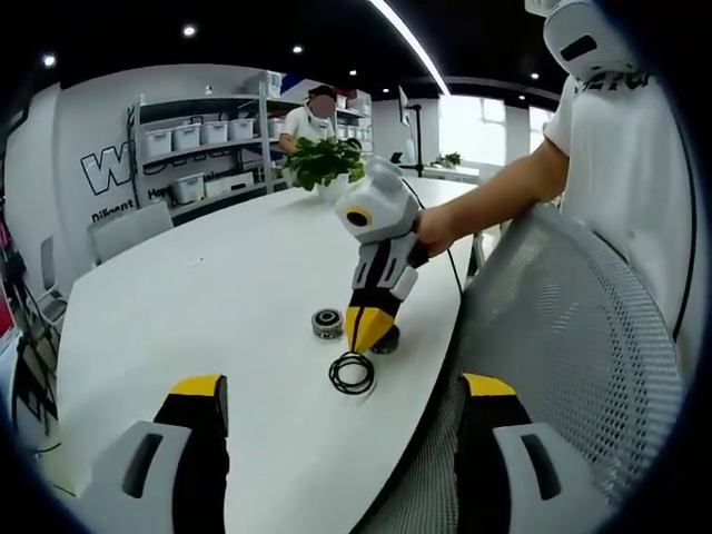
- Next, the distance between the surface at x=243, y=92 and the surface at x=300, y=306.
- 3.184 meters.
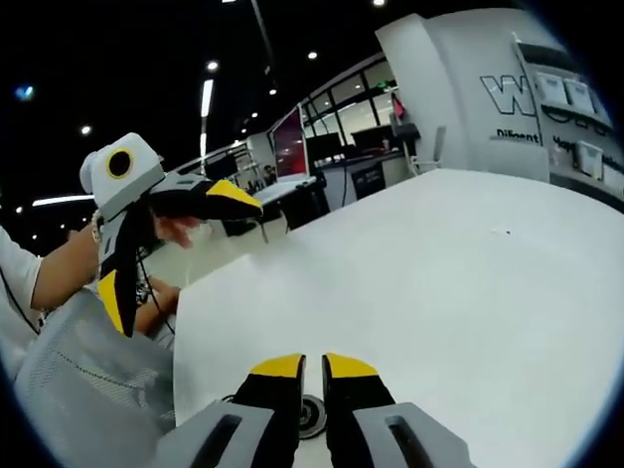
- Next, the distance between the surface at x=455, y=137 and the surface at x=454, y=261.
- 1.726 meters.
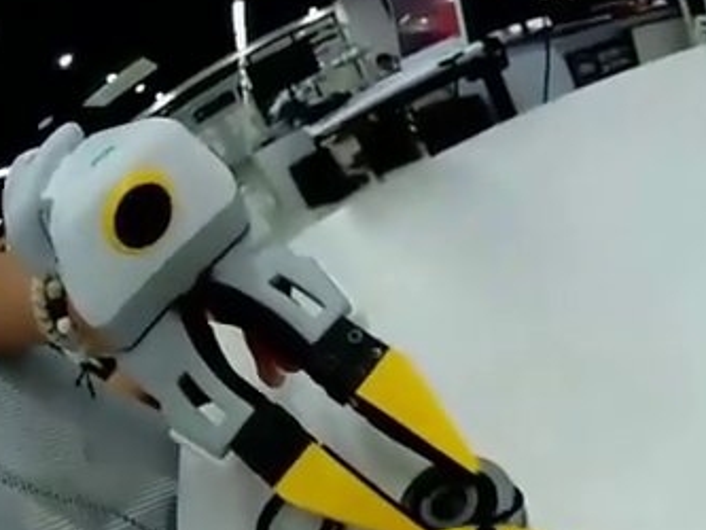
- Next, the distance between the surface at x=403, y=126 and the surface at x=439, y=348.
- 2.556 meters.
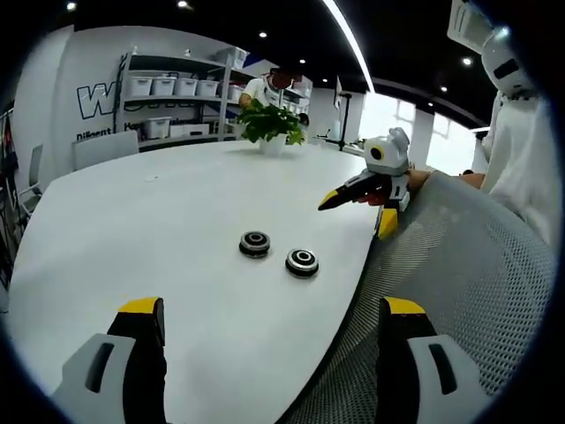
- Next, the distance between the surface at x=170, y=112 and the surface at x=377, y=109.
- 5.195 meters.
